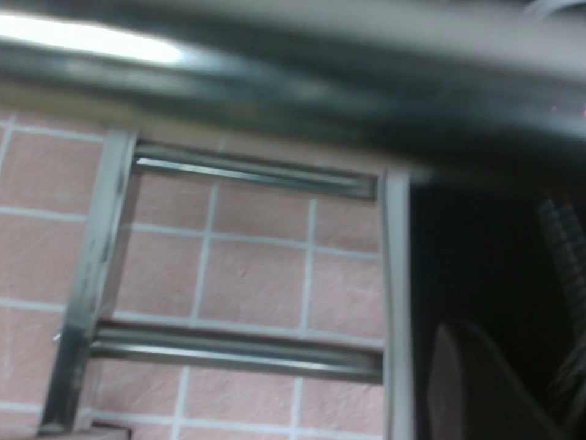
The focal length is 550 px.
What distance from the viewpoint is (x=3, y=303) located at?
22.8 centimetres

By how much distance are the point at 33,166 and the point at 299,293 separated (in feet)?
0.444

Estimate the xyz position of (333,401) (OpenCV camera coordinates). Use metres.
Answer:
(0.017, 0.078, 0.238)

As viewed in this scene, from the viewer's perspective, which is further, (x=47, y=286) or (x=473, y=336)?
(x=47, y=286)

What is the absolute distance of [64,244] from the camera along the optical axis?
0.789ft

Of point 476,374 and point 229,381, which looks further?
point 229,381

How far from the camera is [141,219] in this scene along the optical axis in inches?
9.96

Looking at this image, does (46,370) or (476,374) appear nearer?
(476,374)

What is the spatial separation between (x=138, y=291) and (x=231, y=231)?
0.050 meters

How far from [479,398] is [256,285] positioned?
6.63 inches

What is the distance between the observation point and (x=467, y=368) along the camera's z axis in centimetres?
9.6

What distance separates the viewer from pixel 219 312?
242 mm

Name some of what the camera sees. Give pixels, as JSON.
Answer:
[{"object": "rack bars", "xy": [237, 351]}]

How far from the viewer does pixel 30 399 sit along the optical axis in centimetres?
21.6

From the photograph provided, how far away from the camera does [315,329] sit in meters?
0.247

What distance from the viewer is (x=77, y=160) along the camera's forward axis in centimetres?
25.7

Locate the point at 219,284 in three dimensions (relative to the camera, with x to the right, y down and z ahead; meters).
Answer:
(-0.033, 0.029, 0.247)

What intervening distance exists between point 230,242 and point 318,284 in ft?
0.149
